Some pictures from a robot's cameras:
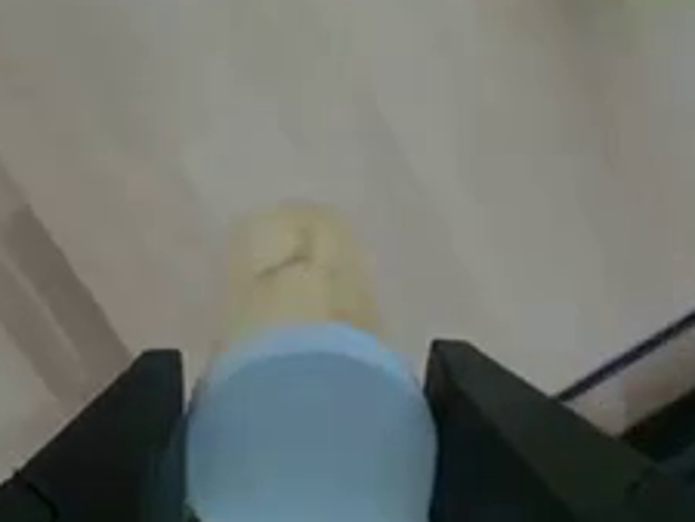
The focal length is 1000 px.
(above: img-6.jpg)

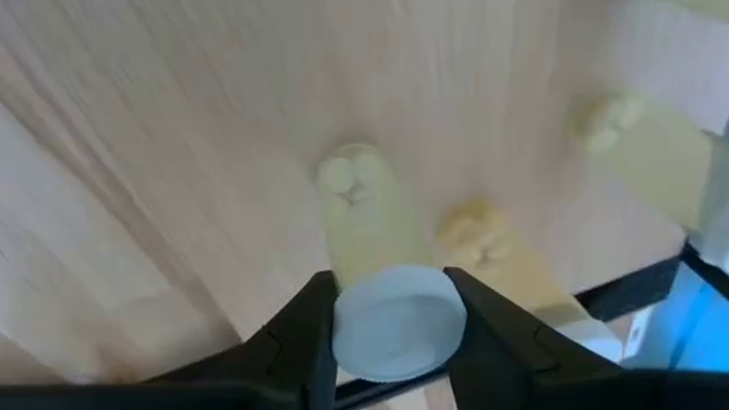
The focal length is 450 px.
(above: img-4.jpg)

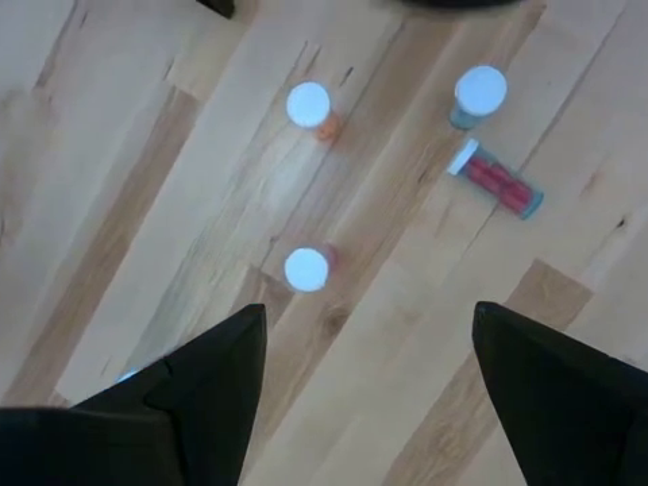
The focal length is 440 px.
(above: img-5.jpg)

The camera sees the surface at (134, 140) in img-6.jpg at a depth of 21.4 cm.
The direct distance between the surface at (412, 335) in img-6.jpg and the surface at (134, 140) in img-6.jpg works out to 8.4 cm.
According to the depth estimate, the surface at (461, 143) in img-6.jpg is 23.7 cm from the camera.
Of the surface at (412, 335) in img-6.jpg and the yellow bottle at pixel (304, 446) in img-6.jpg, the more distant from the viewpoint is the surface at (412, 335) in img-6.jpg.
